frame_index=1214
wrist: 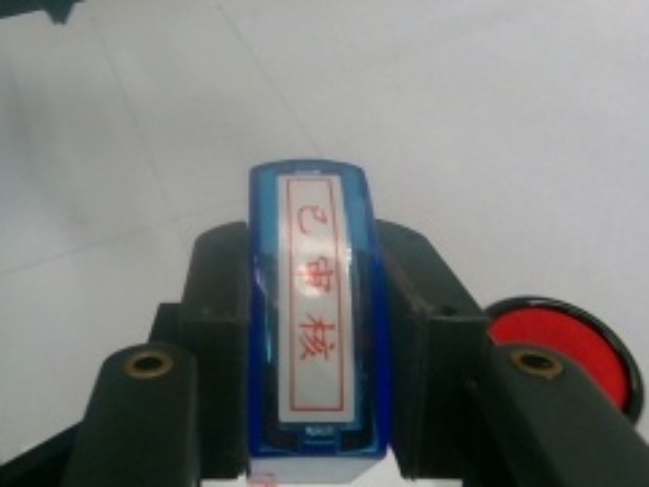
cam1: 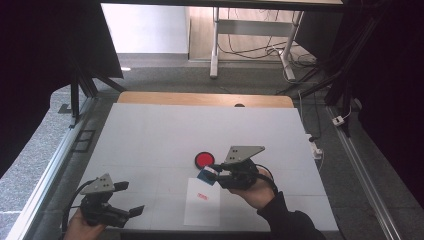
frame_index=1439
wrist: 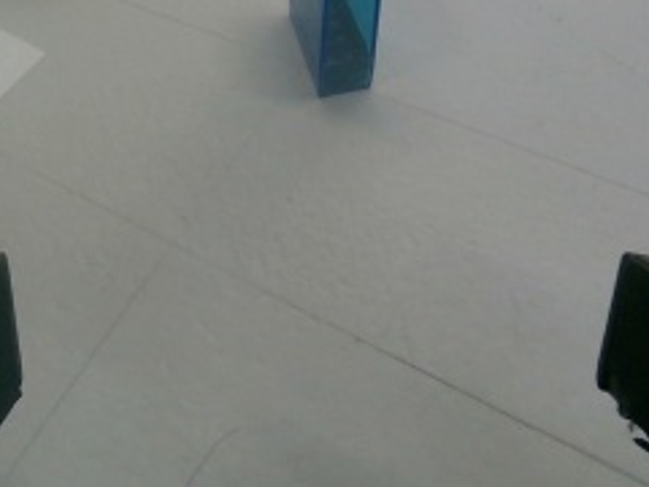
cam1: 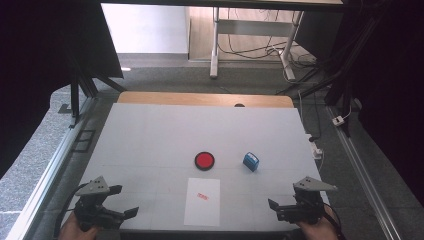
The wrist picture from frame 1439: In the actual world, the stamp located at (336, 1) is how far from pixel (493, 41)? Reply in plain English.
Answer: Taking depth into account, the stamp located at (336, 1) and pixel (493, 41) are 3.2 inches apart.
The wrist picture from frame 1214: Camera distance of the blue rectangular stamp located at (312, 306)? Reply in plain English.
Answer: Relative to the camera, the blue rectangular stamp located at (312, 306) sits at a depth of 3.4 inches.
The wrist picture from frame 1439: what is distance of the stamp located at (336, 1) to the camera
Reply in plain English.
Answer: Measured from the camera, the stamp located at (336, 1) is 7.5 inches away.
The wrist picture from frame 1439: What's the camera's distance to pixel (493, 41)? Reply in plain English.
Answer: Looking through the camera, pixel (493, 41) is about 9.6 inches away.
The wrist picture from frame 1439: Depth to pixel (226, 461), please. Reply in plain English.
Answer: Pixel (226, 461) is at a depth of 6.5 inches.
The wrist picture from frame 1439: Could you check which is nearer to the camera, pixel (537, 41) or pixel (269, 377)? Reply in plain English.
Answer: Of pixel (537, 41) and pixel (269, 377), nearest the camera position is pixel (269, 377).
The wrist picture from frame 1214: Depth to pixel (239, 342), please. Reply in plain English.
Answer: In camera coordinates, pixel (239, 342) has a depth of 3.0 inches.
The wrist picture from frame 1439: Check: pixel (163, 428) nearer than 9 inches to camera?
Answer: Yes.
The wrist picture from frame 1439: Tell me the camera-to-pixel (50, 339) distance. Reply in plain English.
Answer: Looking through the camera, pixel (50, 339) is about 7.0 inches away.
